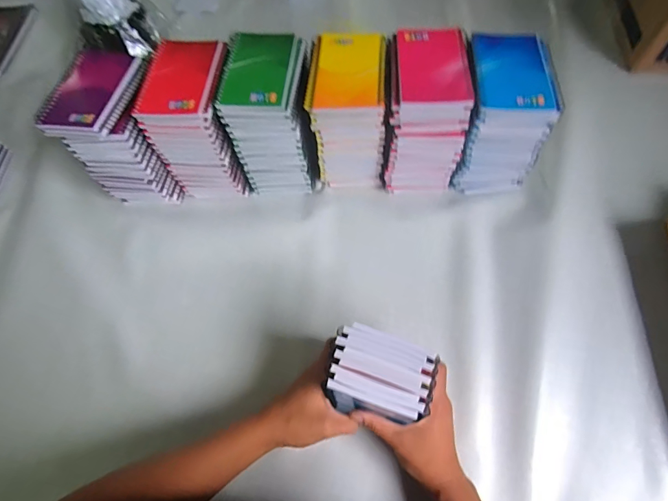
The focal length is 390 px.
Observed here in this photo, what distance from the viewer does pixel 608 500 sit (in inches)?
15.69

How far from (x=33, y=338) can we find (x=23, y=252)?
0.138m

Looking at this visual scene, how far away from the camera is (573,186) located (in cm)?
56.6

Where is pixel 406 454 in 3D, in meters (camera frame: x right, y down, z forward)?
(0.071, 0.198, 0.378)

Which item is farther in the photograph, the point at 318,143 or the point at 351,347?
the point at 318,143

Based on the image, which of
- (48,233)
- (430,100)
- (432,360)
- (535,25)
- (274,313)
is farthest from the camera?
(535,25)

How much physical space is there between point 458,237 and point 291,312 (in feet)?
0.805

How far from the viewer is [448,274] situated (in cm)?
50.8

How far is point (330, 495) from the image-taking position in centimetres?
40.2

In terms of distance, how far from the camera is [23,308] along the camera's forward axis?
526 mm

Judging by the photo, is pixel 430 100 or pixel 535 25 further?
pixel 535 25

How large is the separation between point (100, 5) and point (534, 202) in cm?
75.9

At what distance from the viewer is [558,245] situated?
51.7cm

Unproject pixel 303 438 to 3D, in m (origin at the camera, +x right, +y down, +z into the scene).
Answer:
(-0.030, 0.184, 0.382)

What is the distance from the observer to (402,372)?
346 mm

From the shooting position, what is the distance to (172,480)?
34.1cm

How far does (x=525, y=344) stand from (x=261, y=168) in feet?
1.343

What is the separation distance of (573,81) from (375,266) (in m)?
0.482

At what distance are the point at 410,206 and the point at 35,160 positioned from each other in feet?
2.007

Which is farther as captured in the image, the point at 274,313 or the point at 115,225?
the point at 115,225

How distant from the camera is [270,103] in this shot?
0.452 m

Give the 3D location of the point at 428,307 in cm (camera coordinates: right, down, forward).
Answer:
(12.1, 7.3, 49.9)

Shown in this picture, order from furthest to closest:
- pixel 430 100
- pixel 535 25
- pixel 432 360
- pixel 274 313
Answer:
pixel 535 25
pixel 274 313
pixel 430 100
pixel 432 360
